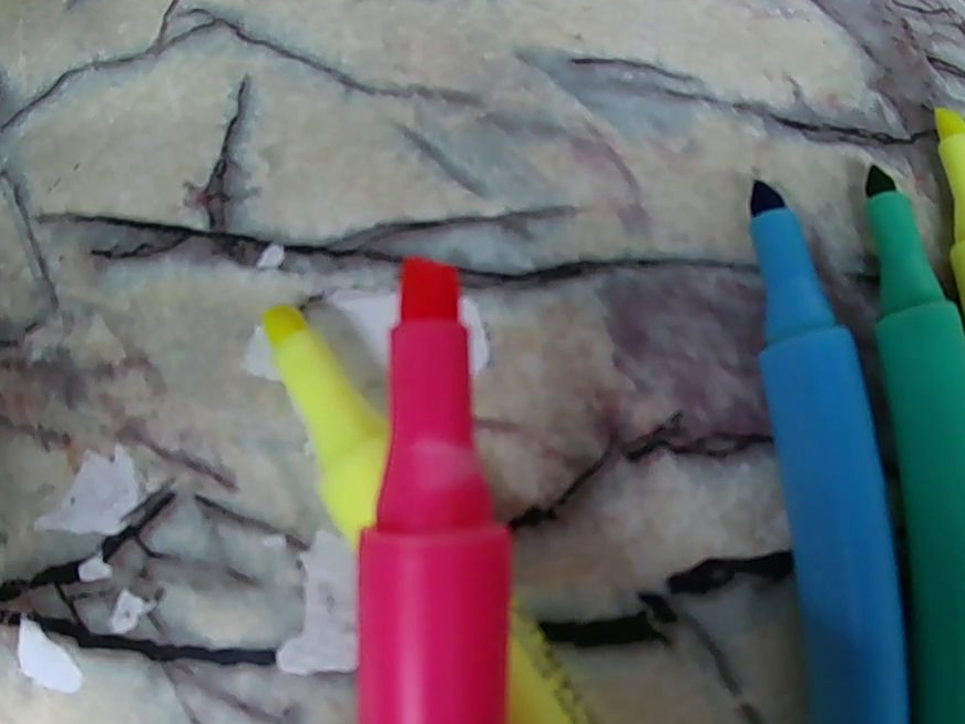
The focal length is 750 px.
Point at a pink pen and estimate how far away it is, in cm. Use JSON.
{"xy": [432, 676], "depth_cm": 6.3}
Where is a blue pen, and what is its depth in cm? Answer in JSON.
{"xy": [831, 475], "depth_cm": 8.6}
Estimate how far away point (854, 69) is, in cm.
10.8
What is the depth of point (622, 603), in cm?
9.9
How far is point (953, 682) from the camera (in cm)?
7.8
